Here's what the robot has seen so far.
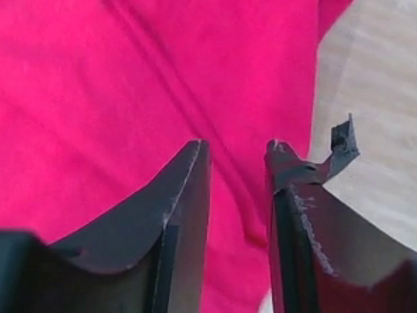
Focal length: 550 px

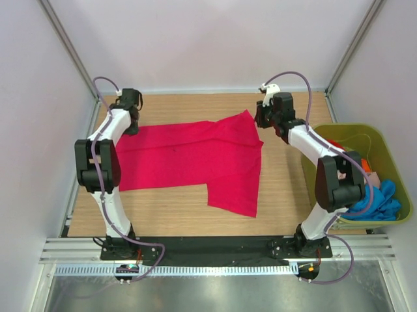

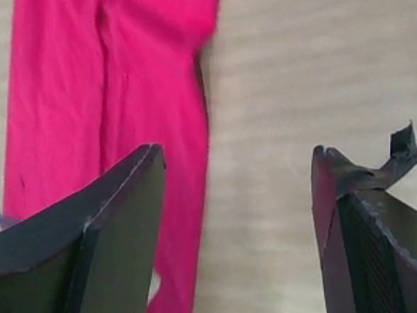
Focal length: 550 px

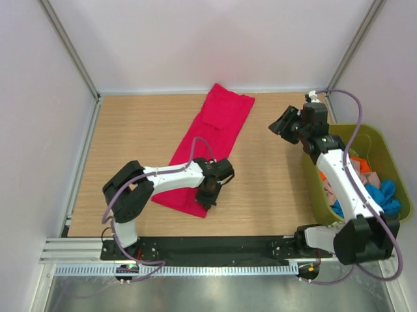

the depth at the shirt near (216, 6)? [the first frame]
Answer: About 0.276 meters from the camera.
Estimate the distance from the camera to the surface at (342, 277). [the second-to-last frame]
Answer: It's 0.109 meters away.
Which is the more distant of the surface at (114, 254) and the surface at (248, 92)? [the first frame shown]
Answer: The surface at (248, 92) is deeper.
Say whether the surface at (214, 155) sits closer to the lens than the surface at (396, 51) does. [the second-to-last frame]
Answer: no
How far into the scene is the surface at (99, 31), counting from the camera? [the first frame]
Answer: About 0.281 meters.
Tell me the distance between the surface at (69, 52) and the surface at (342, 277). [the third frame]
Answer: I get 0.402 meters.
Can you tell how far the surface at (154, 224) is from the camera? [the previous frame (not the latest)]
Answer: I'd estimate 0.137 meters.
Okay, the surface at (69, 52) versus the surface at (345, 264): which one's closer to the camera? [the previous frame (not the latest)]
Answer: Closer: the surface at (345, 264)
